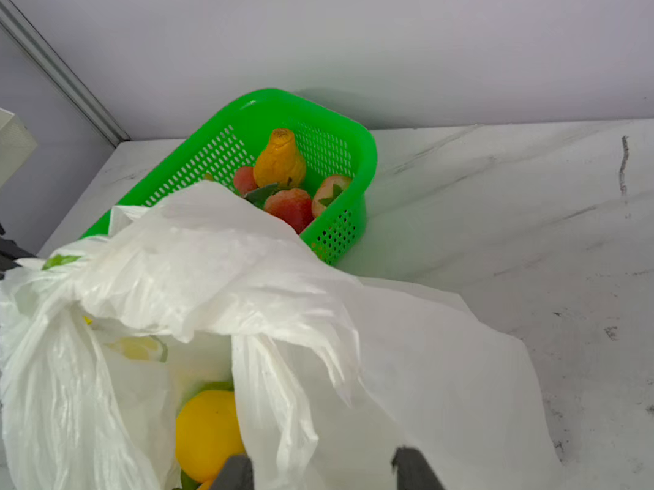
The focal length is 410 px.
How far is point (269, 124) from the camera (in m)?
0.531
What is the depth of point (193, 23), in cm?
55.9
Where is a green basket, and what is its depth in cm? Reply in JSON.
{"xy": [335, 144], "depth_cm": 44.7}
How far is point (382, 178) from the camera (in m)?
0.495
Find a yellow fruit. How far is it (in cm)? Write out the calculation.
Position in the image: (278, 167)
Opposite edges: (257, 158), (303, 158)
Apparent span = 303 - 257 = 46 px
Real span ~ 5.6 cm
Depth = focal length * real span / apparent span = 410 * 5.6 / 46 = 49.9 cm
